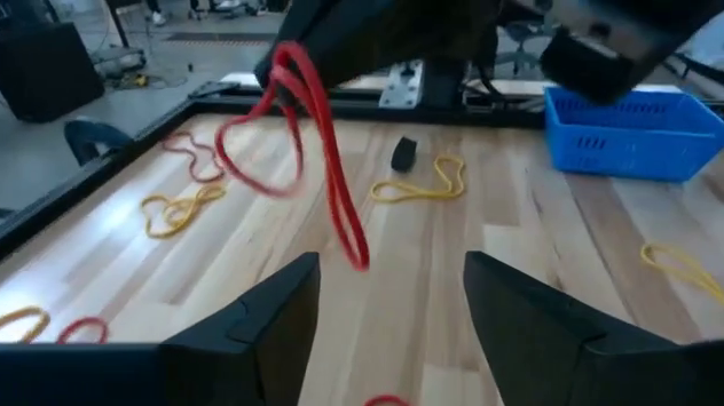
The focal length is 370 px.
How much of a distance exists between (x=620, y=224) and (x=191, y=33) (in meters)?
5.300

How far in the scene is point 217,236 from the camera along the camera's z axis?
337 millimetres

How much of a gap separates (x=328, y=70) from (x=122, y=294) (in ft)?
0.879

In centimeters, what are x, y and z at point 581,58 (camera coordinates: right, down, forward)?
(8.4, -5.5, 14.0)

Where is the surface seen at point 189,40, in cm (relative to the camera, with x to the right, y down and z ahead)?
(-202.5, -191.1, 434.9)

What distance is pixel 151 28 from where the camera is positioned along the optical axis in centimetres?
471.6

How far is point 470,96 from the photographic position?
51.6 cm

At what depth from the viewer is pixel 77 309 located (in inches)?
10.82

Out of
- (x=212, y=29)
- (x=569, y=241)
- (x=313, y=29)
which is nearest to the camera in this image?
(x=313, y=29)

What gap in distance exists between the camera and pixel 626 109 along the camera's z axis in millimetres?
433

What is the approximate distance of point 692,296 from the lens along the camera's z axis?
26.1cm

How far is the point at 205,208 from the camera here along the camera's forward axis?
0.370 metres

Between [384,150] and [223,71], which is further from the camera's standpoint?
[223,71]

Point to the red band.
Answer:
(330, 154)

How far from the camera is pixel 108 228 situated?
1.154ft

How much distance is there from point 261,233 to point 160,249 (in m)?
0.087

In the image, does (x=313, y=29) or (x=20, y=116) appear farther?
(x=20, y=116)

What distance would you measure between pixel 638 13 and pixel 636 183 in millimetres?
328
